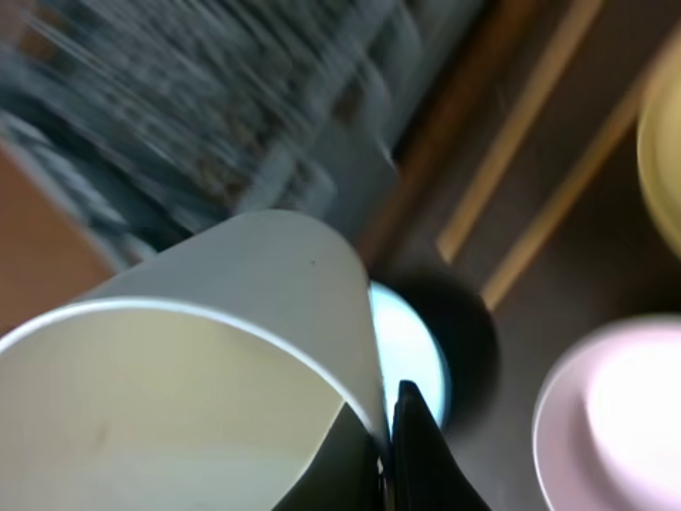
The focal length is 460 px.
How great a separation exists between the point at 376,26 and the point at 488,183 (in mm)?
122

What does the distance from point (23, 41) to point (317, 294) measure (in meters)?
0.636

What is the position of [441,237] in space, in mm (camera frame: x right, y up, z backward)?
(71, 12, -314)

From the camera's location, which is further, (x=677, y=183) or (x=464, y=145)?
(x=464, y=145)

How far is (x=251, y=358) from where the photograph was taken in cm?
14.1

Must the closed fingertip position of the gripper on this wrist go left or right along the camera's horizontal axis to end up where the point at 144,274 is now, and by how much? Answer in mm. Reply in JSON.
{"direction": "left", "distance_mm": 43}

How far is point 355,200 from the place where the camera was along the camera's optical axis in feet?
1.069

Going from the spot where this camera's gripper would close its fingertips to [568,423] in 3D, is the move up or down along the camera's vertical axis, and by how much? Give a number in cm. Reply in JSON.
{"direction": "down", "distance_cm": 5.7}

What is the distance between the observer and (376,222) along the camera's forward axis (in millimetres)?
344

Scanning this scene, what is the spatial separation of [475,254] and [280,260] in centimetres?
22.0

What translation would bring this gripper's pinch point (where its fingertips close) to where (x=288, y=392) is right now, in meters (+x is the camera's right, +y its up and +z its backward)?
(-0.023, -0.006, -0.043)

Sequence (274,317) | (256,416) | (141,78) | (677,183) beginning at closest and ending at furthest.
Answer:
(274,317) → (256,416) → (677,183) → (141,78)

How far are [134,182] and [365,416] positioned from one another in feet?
1.579

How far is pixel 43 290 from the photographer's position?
57.6cm

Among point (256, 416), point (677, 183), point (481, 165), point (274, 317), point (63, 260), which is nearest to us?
point (274, 317)

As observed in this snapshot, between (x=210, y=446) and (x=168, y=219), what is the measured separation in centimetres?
35.9

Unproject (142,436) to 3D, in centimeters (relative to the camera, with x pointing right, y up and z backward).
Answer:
(-5.0, -4.6, -12.2)

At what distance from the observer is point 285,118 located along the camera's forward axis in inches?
15.77

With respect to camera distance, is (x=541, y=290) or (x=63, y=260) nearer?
(x=541, y=290)

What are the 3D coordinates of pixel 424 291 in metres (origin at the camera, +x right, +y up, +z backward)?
(0.058, -0.025, -0.313)

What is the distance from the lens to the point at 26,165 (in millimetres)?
440

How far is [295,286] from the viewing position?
0.312ft

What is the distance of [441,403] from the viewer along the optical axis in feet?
0.850

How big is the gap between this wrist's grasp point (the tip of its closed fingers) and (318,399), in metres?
0.044

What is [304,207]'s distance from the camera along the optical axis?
300 mm
